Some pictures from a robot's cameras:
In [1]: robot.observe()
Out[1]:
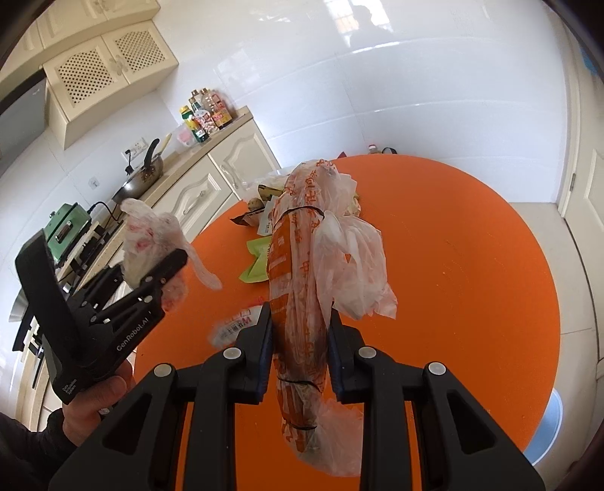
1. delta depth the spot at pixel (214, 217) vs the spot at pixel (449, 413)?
Around 93.2cm, I think.
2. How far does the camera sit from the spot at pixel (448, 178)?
It's roughly 26.5cm from the lens.
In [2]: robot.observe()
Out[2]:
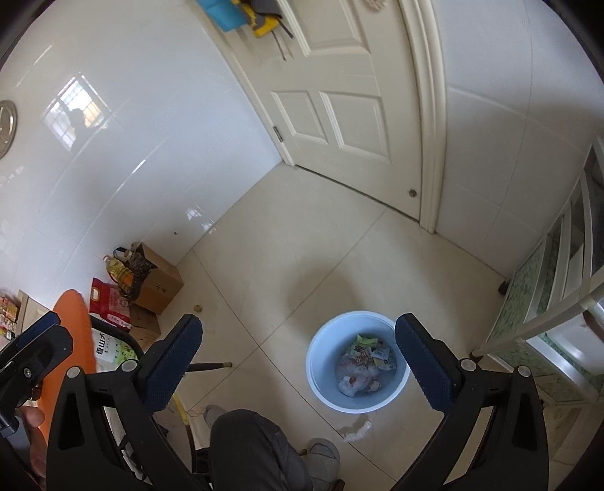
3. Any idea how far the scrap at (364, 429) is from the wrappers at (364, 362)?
Best guess: 24.5cm.
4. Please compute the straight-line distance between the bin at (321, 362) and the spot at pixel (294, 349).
Straight line: 24.7cm.
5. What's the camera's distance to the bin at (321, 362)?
Around 58.5cm.
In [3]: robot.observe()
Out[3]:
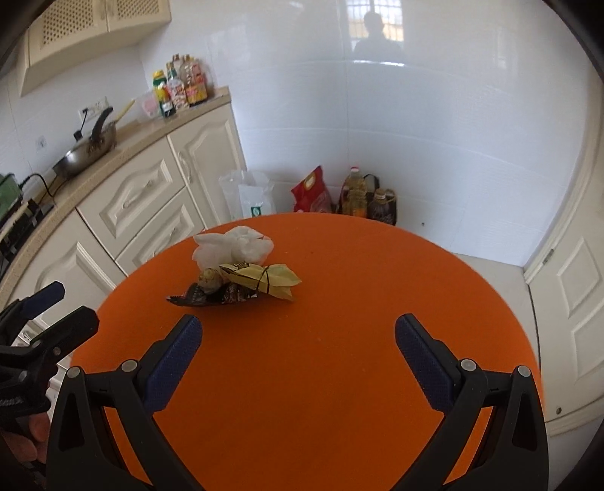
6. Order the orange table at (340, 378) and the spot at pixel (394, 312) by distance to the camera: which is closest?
The orange table at (340, 378), by the look of it.
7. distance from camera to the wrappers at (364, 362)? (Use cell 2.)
It's 63.5cm away.
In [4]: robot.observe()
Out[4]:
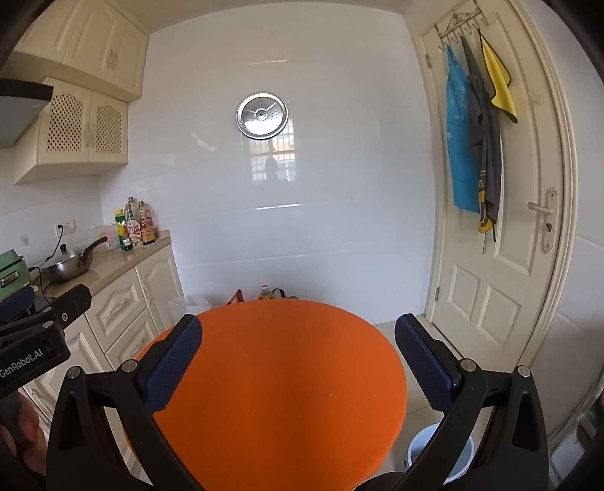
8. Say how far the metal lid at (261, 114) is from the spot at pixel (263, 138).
The distance is about 15.6cm.
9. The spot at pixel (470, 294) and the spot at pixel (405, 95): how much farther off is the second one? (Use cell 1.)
The spot at pixel (405, 95) is farther by 62.2cm.
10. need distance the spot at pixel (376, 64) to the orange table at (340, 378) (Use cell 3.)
I get 94.1cm.
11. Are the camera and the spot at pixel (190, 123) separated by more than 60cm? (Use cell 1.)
yes
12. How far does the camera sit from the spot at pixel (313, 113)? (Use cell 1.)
Maybe 102.4cm.
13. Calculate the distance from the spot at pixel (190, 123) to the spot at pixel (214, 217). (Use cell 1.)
About 58.0cm apart.
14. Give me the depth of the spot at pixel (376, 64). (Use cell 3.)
It's 62.4cm away.
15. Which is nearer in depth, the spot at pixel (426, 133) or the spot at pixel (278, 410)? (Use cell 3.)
That's the spot at pixel (278, 410).
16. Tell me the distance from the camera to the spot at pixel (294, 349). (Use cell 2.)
The depth is 81.3cm.
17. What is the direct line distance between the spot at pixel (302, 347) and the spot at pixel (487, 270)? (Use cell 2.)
78.0cm or so.
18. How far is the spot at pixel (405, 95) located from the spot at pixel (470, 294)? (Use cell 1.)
Roughly 100.3cm.
